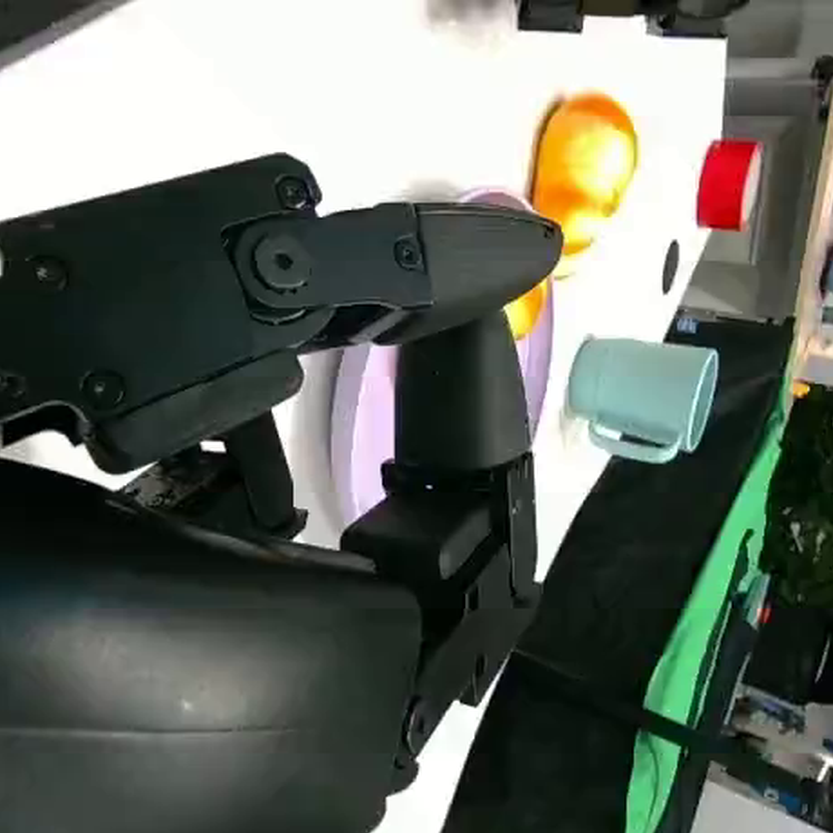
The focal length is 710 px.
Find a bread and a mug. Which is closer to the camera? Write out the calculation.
Bread: at (584, 165), depth ≈ 39.5 cm
Mug: at (641, 397), depth ≈ 51.9 cm
Comparison: 39.5 < 51.9
Closer: bread
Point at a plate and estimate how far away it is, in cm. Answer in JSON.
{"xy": [363, 390], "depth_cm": 27.3}
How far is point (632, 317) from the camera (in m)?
0.657
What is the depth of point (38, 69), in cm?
16.4
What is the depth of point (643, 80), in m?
0.525
